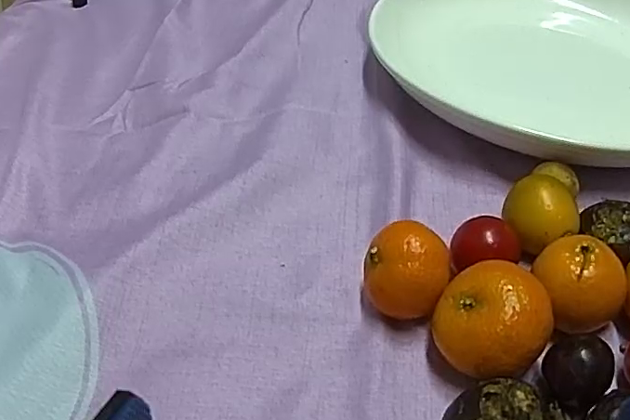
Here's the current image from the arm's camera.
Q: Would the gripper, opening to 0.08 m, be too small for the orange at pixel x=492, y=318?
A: no
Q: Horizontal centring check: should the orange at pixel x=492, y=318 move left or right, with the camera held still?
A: left
